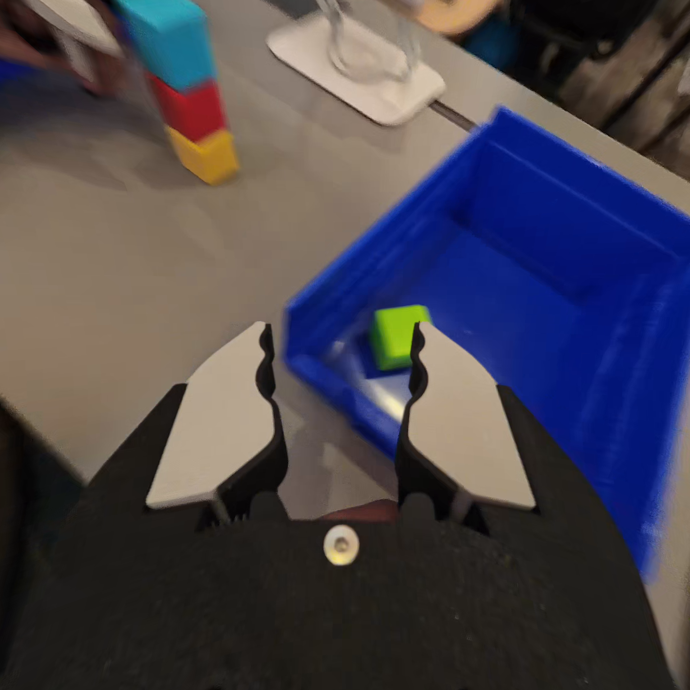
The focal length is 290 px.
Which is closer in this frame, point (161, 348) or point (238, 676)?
point (238, 676)

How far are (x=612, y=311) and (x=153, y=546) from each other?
0.371 metres

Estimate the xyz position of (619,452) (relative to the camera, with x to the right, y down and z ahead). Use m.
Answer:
(0.168, 0.066, 0.178)

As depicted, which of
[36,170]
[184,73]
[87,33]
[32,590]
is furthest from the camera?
[36,170]

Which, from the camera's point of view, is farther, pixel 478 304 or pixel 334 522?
pixel 478 304

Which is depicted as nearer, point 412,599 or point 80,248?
point 412,599

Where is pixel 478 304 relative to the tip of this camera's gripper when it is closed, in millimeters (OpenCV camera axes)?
(139, -32, 157)

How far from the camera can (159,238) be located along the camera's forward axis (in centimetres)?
28.1

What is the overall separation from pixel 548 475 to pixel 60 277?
1.184 feet

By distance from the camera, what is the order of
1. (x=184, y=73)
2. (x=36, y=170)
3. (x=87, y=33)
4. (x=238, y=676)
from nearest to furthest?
(x=238, y=676) < (x=87, y=33) < (x=184, y=73) < (x=36, y=170)

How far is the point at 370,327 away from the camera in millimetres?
275

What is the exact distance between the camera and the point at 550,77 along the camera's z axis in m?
1.469

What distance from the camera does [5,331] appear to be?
232 millimetres

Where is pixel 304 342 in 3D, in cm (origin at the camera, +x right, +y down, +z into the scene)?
(-2.9, -0.2, 21.0)

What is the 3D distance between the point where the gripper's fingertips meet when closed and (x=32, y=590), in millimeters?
364

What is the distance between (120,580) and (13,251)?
35.3 centimetres

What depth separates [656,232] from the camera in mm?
252

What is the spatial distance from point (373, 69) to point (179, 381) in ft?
1.605

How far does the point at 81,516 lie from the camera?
5.6cm

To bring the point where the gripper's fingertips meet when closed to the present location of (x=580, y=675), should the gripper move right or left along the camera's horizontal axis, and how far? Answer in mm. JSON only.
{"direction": "right", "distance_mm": 31}

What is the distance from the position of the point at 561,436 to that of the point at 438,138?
1.289 ft

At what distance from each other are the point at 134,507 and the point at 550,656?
73 mm

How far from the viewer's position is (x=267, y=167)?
1.095 ft

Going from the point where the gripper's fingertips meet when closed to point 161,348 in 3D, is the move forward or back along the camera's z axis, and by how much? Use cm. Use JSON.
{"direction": "forward", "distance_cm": 10.0}

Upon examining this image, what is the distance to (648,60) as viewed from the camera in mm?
2169

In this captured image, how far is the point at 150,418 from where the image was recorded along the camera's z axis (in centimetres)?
7.7

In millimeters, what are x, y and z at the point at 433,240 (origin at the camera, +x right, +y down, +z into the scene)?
(99, -117, 324)
